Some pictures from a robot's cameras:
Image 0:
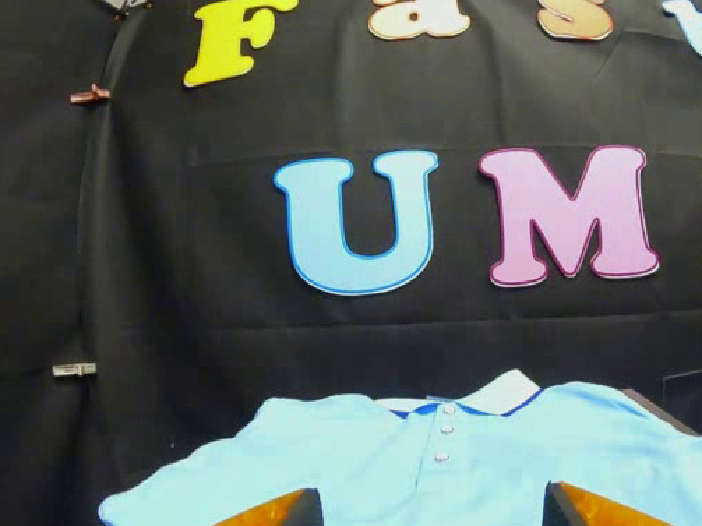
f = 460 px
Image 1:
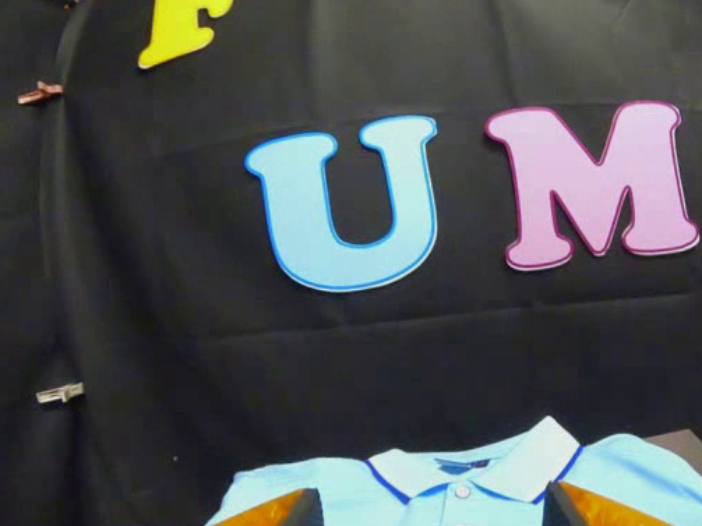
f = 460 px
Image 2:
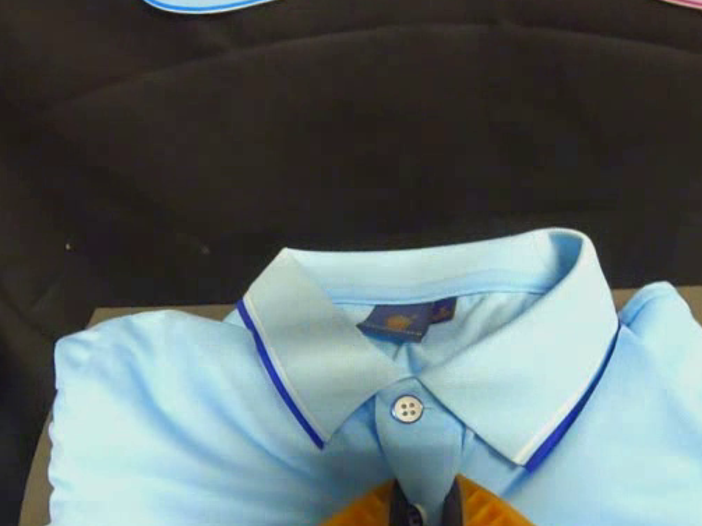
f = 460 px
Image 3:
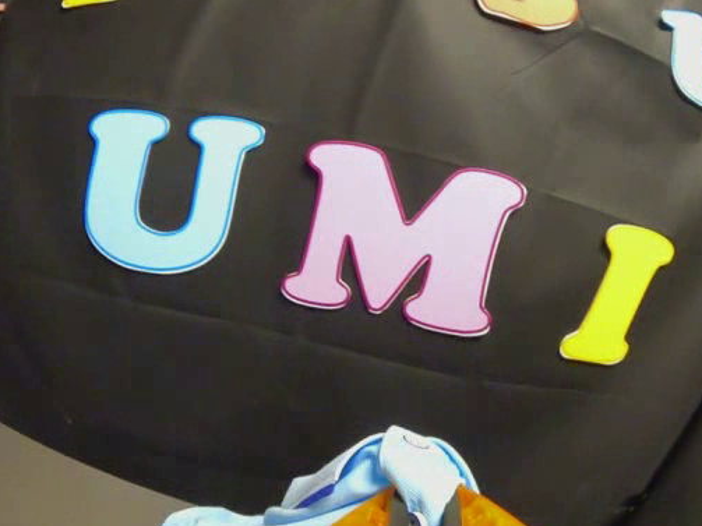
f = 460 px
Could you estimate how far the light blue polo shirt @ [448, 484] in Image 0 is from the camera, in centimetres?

24.7 centimeters

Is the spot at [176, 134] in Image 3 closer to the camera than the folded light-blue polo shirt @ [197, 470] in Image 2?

No

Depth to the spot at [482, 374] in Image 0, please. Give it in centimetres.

84.4 centimeters

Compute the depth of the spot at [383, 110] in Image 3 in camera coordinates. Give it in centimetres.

69.6 centimeters

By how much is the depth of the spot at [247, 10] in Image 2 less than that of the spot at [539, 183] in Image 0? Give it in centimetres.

38.3 centimeters

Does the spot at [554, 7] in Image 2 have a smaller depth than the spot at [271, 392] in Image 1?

Yes

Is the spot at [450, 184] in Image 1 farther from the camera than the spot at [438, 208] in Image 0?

No

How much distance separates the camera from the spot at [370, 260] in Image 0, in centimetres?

88.6 centimeters

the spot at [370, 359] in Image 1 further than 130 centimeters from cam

No

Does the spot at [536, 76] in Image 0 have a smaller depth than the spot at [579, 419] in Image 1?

No

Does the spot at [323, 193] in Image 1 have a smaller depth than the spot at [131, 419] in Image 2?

No

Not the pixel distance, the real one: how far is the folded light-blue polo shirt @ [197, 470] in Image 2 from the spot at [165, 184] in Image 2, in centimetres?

60.6 centimeters

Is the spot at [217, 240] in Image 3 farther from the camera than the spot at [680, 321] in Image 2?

Yes

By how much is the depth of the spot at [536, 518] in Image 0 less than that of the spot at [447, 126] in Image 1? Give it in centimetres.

53.4 centimeters

